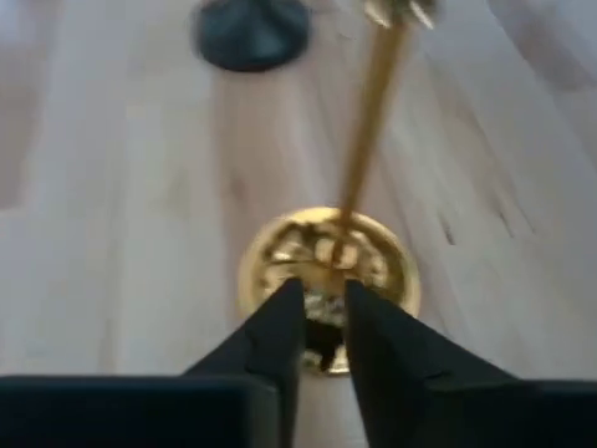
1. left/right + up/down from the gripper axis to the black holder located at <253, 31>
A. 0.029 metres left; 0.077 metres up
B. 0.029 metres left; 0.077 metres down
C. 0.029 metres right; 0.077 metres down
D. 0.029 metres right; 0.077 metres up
A. 0.029 metres left; 0.077 metres up
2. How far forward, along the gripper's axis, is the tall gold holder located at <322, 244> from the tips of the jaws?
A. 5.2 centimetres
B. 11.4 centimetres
A. 5.2 centimetres
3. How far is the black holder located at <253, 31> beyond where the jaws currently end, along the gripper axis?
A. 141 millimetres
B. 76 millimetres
A. 141 millimetres
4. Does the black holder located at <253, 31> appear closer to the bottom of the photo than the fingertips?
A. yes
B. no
B. no
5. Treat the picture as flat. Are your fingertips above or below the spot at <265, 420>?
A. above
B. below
A. above
